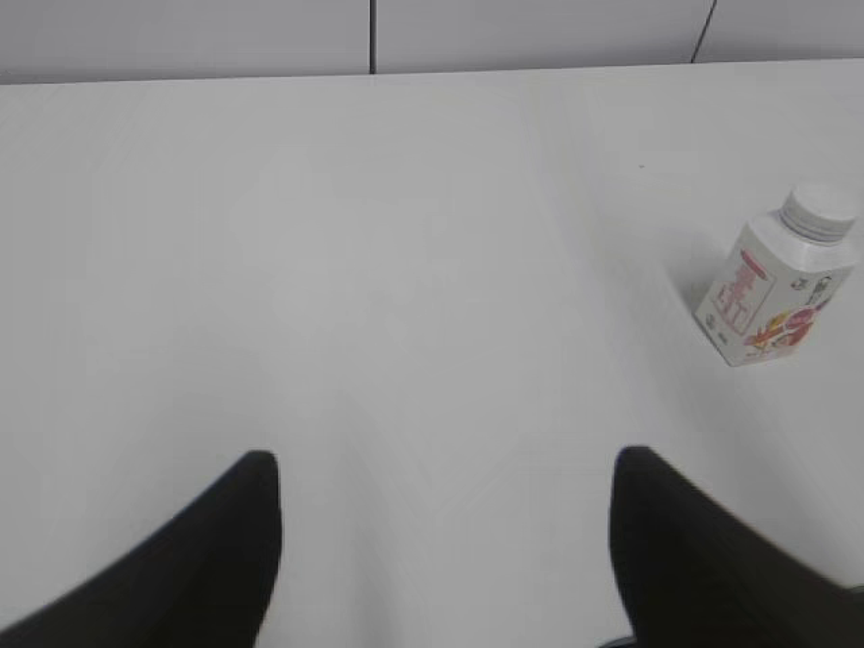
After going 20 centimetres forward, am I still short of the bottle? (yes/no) Yes
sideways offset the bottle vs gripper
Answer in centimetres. 21 centimetres right
